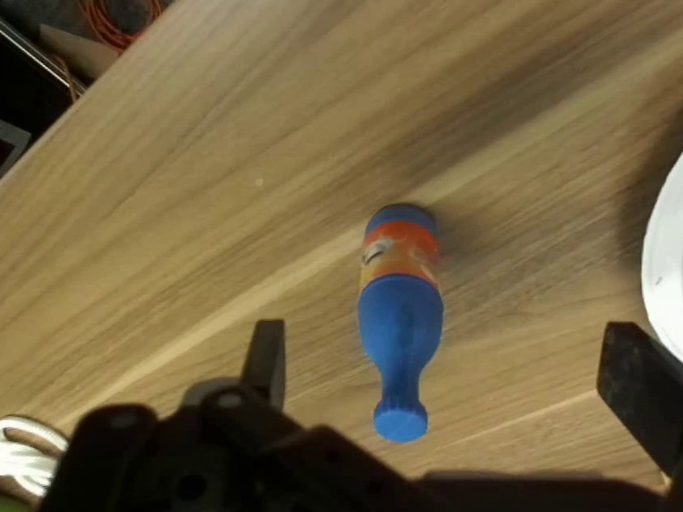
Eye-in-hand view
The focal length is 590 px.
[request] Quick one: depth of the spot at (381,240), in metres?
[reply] 0.245 metres
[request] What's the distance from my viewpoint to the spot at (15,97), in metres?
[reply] 1.328 metres
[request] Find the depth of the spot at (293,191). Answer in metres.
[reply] 0.266 metres
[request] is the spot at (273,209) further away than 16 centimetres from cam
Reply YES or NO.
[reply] YES
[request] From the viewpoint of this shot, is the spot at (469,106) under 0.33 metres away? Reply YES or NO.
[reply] YES
